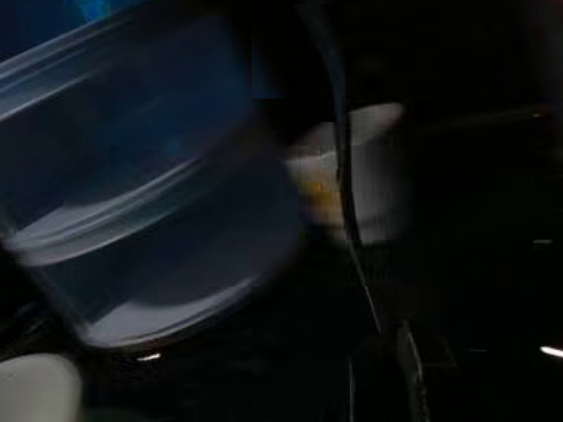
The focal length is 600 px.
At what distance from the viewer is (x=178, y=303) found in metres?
0.472

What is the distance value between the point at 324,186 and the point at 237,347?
0.468 ft

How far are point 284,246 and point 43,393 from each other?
0.691 ft

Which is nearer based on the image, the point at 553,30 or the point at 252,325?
the point at 553,30

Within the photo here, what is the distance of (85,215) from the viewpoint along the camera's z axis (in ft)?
1.406

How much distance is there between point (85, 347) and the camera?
0.509 m

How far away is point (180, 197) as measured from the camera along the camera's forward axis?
45.0 cm

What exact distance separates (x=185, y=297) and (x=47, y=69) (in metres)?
0.187

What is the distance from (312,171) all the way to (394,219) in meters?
0.075

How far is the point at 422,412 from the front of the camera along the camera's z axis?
0.248ft

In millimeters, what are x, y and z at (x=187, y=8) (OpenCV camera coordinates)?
(-69, -153, 472)

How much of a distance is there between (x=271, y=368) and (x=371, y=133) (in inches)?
7.49

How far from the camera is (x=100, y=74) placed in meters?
0.422

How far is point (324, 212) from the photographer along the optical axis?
19.40 inches

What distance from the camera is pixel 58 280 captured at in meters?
0.482

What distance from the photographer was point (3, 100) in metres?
0.408

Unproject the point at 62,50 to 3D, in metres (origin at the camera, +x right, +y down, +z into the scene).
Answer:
(-0.137, -0.101, 0.403)

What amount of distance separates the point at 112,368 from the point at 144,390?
2.37 inches

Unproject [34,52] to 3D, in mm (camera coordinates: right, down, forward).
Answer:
(-152, -98, 399)
